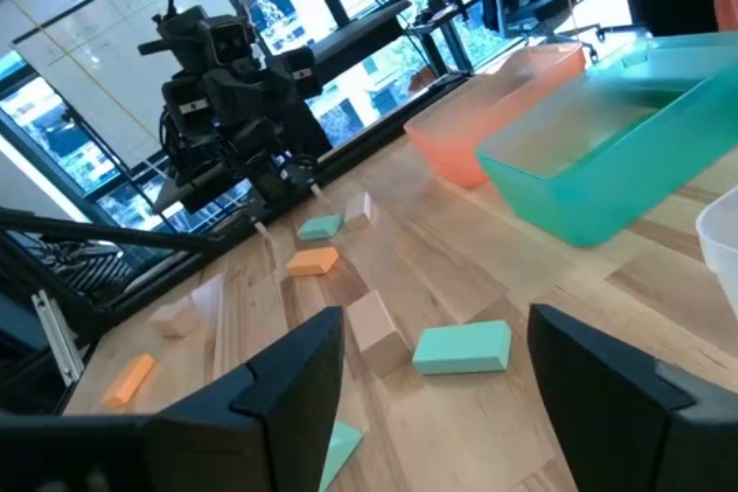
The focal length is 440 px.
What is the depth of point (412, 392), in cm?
29.8
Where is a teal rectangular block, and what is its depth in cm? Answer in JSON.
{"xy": [319, 227], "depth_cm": 58.0}
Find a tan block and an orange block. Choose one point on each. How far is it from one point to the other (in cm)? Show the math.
Tan block: pixel (383, 346), depth: about 31.2 cm
Orange block: pixel (137, 369), depth: about 51.4 cm
Gap in the image plane: about 30.4 cm
Depth gap = 51.4 - 31.2 = 20.2 cm
Total distance = sqrt(gap in the image plane^2 + depth gap^2) = sqrt(30.4^2 + 20.2^2) = 36.5 cm
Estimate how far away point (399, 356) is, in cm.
32.0
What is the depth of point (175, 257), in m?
0.776
